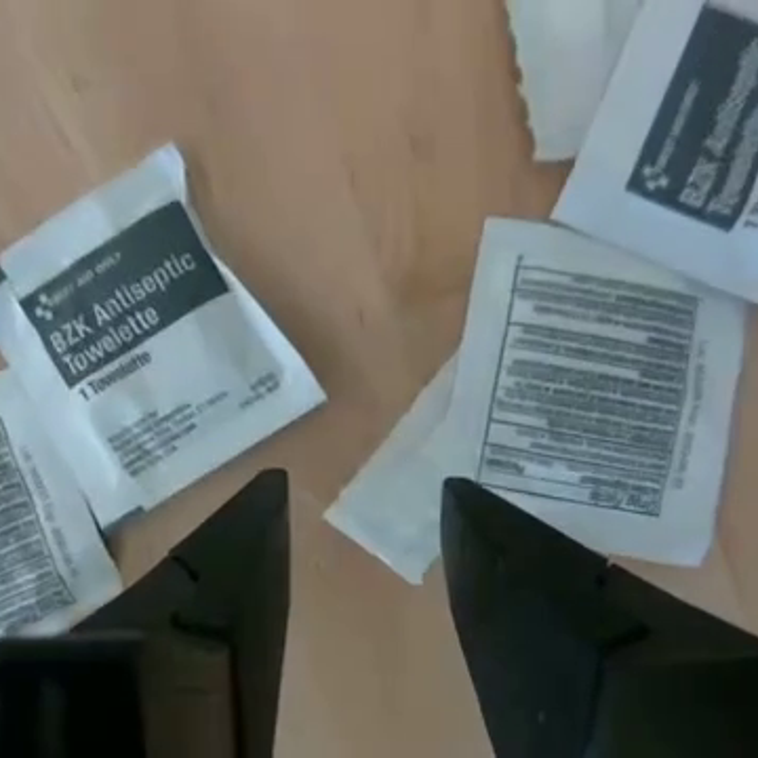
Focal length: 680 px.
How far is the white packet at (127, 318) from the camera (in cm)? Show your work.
Physical size ≈ 5.6 cm
Endpoints: (62, 210), (217, 466)
Size in the image = √((217 - 62)² + (466 - 210)²) = 299 px
Distance = focal length · physical size / size in the image = 680 · 5.6 / 299 = 12.7 cm
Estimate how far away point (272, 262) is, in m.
0.128
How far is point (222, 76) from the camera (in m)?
0.127
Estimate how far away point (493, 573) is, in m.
0.083
